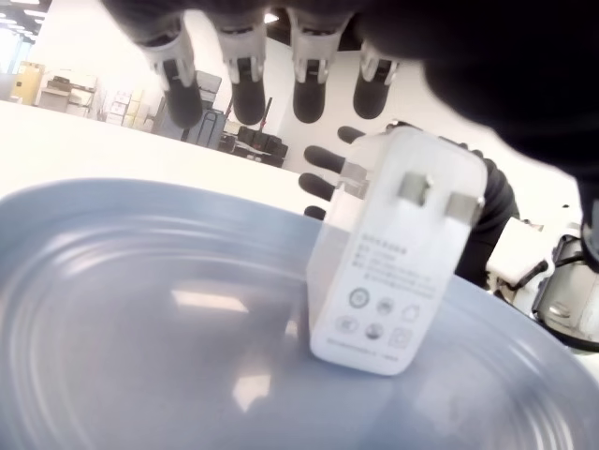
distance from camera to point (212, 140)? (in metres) Maybe 5.07m.
